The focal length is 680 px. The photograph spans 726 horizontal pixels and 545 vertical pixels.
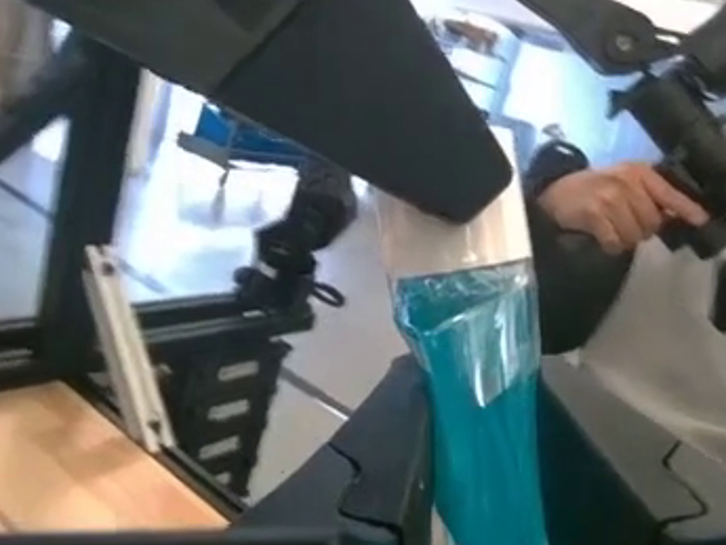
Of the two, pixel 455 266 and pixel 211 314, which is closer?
pixel 455 266

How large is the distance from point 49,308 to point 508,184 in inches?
18.72

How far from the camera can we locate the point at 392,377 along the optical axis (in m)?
0.093

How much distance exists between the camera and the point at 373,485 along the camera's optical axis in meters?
0.065

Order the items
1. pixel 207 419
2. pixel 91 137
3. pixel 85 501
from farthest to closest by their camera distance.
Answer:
pixel 207 419, pixel 91 137, pixel 85 501

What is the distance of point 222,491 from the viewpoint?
0.454m

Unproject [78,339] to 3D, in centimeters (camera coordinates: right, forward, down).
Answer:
(-20.8, 52.2, 4.9)

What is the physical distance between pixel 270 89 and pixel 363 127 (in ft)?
0.041

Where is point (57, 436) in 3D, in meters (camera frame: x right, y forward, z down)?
(-0.201, 0.471, 0.108)

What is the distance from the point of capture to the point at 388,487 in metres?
0.064

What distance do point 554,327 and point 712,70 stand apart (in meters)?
0.296

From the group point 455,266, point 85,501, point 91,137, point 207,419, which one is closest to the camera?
point 455,266

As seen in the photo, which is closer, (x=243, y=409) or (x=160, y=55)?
(x=160, y=55)

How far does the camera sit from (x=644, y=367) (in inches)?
26.72

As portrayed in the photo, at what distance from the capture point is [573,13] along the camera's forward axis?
0.483 metres

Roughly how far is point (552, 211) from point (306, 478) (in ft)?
1.722

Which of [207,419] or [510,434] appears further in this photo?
[207,419]

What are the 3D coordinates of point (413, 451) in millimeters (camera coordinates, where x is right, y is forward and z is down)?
(5, 72, 19)

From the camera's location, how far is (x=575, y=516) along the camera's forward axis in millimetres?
77

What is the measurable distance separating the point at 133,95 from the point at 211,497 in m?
0.275

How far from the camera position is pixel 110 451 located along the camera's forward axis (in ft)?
1.540

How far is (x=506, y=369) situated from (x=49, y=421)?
463 millimetres

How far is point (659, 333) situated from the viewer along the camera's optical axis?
2.215 feet
